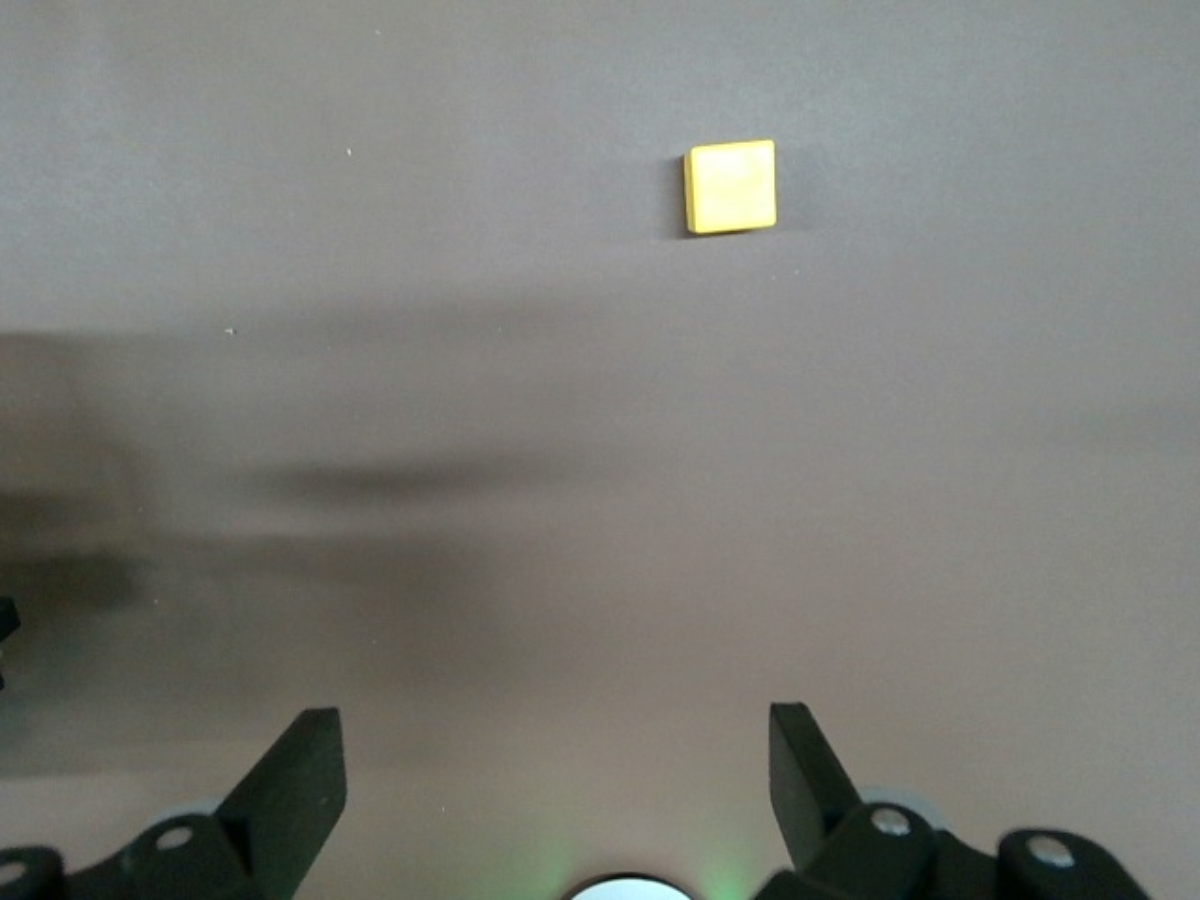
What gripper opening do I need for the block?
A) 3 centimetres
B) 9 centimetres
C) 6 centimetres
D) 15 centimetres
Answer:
C
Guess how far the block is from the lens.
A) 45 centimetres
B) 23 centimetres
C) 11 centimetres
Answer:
A
